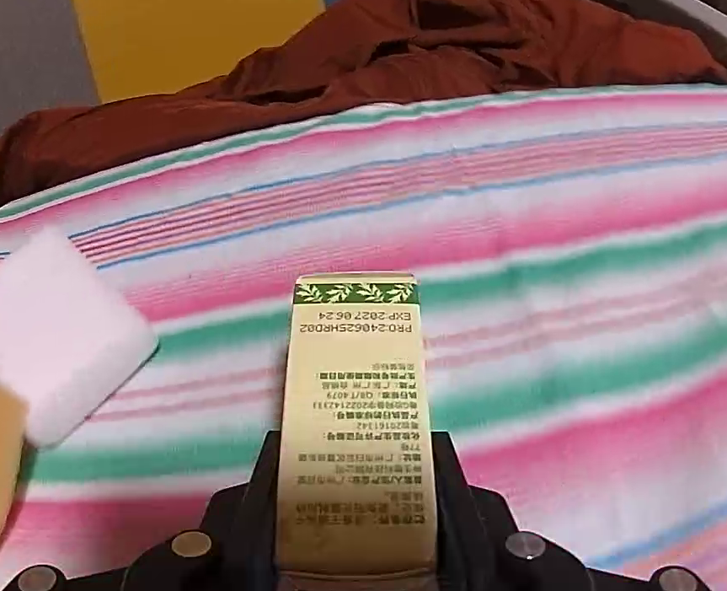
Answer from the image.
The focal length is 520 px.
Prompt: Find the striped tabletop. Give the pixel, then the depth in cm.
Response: x=661, y=309, 15.0 centimeters

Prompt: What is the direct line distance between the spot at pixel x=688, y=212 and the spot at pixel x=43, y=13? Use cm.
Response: 88.3

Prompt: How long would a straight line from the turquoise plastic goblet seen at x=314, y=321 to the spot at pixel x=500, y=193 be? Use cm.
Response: no turquoise plastic goblet in this image

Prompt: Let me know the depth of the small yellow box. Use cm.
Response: 10.0

